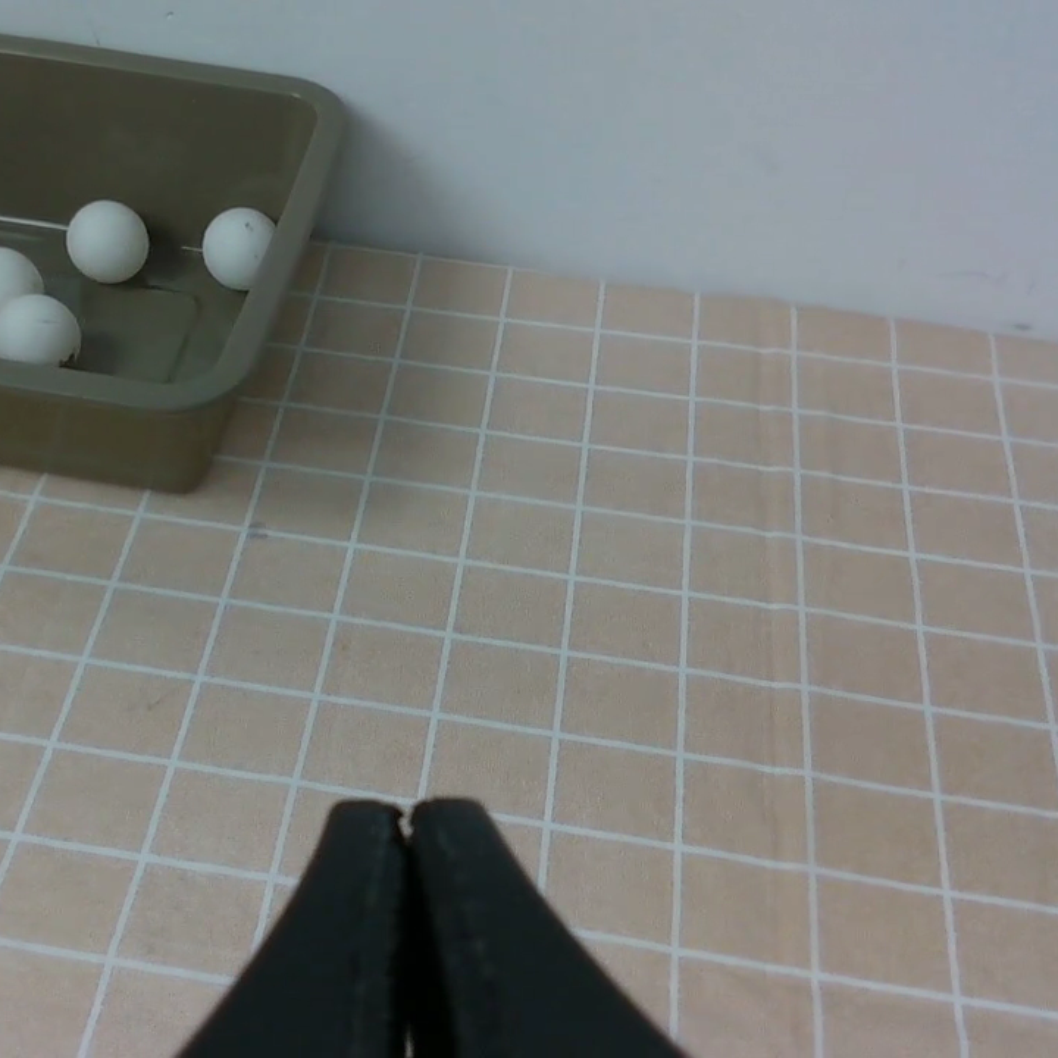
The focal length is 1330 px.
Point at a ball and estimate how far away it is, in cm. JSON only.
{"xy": [108, 240], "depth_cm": 64.9}
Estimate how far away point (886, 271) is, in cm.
65.1
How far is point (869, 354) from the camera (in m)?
0.652
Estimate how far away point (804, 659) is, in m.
0.540
